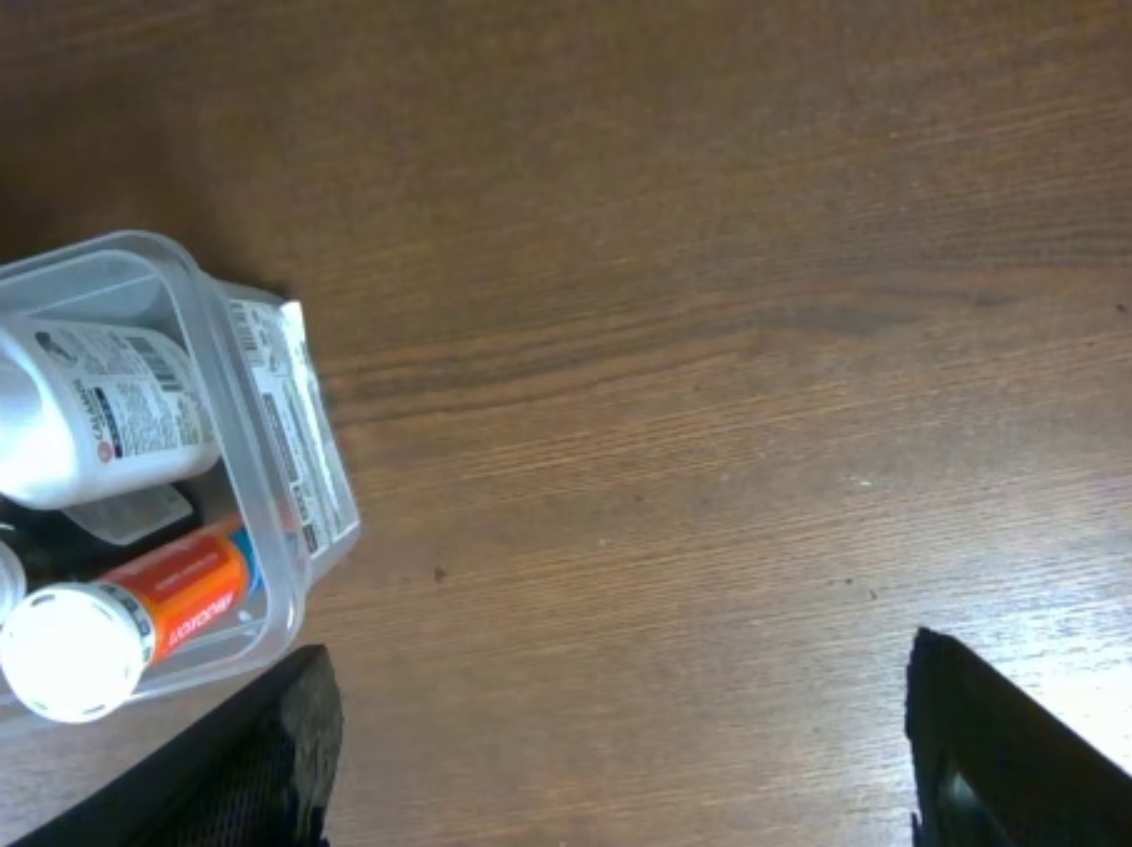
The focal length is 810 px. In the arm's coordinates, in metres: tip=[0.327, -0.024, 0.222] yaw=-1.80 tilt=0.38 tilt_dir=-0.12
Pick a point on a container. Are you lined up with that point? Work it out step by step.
Container: at (123, 281)
Spot straight below the gripper: (616, 452)
Error right in the picture ≈ -0.146 m
Error up in the picture ≈ 0.061 m
Picture right, in the arm's axes = (cos(yaw), sin(yaw)) = (cos(-1.80), sin(-1.80)) = (-0.227, -0.974)
Picture up, in the arm's axes = (-sin(yaw), cos(yaw)) = (0.974, -0.227)
Move = error right * picture right + error up * picture up = -0.146 * (-0.227, -0.974) + 0.061 * (0.974, -0.227) = (0.093, 0.128) m
Goal = tip + move = (0.327, -0.024) + (0.093, 0.128) = (0.420, 0.104) m
Distance to move = sqrt(0.093^2 + 0.128^2) = 0.158 m
Lined up (within 0.02 m)? 0.158 >= 0.02, so no
